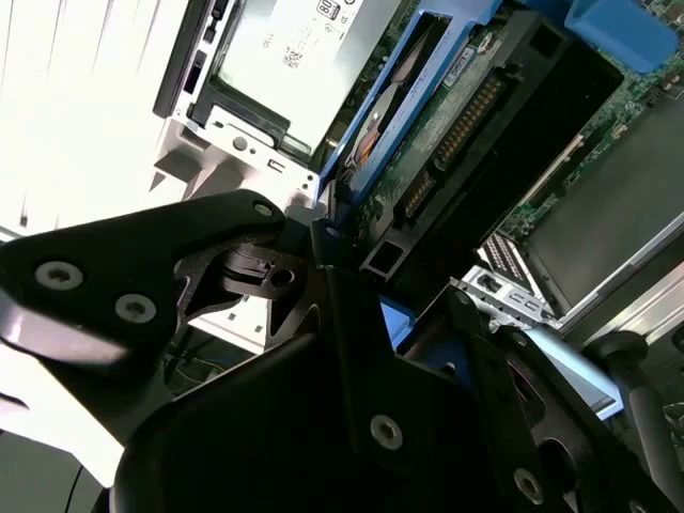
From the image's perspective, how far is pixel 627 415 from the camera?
1.698ft

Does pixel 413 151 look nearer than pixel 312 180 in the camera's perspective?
Yes

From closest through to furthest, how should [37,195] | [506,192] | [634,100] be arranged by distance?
[506,192] < [634,100] < [37,195]

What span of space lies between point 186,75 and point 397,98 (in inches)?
6.13

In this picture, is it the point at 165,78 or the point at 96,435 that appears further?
the point at 165,78

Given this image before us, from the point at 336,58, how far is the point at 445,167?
0.176 m

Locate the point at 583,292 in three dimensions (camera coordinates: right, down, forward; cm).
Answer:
(19.1, 3.0, 33.1)

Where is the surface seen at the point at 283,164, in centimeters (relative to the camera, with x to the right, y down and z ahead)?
(-3.7, -5.9, 27.4)

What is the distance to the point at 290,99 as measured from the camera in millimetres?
267

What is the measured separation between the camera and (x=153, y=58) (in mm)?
407

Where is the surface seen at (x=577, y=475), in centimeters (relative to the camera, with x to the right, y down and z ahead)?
(5.4, 5.0, 9.5)

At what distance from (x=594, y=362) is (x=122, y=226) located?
638 mm

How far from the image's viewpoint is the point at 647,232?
30.3 centimetres

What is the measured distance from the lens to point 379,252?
0.392ft

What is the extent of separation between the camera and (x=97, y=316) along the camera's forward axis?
64 millimetres

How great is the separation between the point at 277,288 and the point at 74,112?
1.470ft

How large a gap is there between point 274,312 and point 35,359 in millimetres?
59

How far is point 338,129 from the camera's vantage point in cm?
28.6

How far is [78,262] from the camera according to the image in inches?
2.77

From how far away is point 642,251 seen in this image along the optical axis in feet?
0.979

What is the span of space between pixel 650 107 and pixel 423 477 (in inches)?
17.67

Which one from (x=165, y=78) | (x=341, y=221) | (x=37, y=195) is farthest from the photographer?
(x=37, y=195)

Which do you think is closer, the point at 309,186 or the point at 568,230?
the point at 309,186
